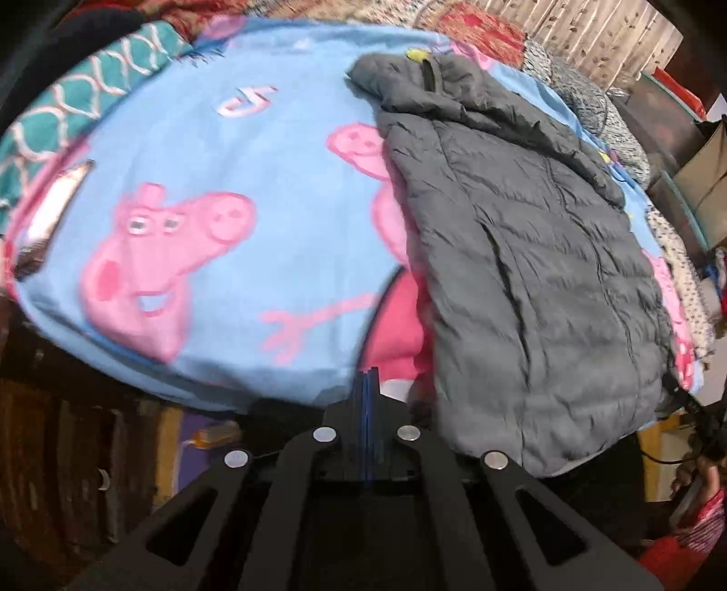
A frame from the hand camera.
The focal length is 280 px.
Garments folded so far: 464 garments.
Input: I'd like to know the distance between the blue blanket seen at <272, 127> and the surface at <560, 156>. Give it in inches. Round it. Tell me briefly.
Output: Straight line: 15 inches.
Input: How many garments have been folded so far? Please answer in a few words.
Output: 464 garments
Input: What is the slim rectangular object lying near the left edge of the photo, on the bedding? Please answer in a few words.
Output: It appears to be a mobile phone.
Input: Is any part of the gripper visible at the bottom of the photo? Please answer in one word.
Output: Yes
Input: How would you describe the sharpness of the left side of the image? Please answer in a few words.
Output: It is noticeably blurred.
